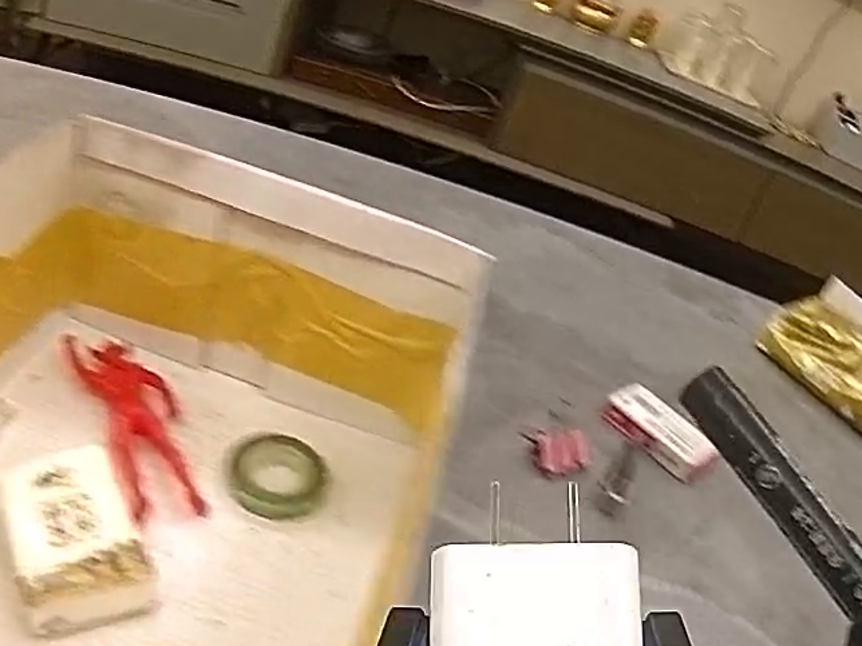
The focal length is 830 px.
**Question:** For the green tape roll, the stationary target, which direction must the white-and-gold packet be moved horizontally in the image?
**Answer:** Right.

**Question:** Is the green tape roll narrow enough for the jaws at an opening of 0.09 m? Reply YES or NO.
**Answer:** YES.

